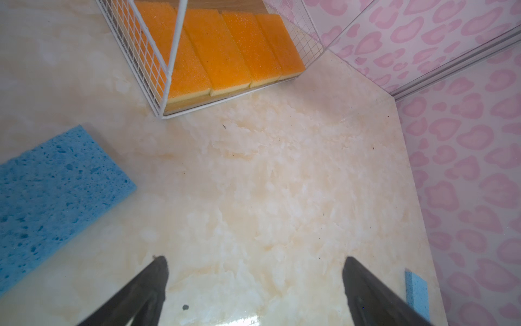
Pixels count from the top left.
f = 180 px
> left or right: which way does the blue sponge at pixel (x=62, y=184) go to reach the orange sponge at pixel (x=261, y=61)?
Right
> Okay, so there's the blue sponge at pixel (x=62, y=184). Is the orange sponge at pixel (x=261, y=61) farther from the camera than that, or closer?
Farther
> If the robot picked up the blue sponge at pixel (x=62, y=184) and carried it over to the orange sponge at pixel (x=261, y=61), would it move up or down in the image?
Up
